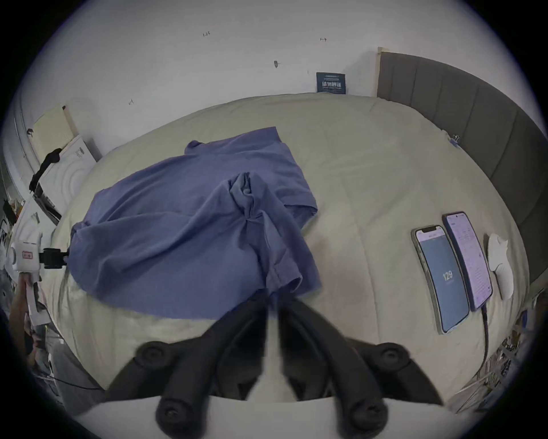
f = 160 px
What distance separates the point at column 325, row 187 from the camera, in centimetres? Roughly is fine.
Answer: 22 centimeters
how far between the point at column 212, row 149 and the point at column 370, row 207
I need it in centimetres. Roughly is fine.
Answer: 31 centimeters
The point at column 372, row 309 from the point at column 325, row 187, distance, in centimetres? Roughly is fine.
Answer: 17 centimeters
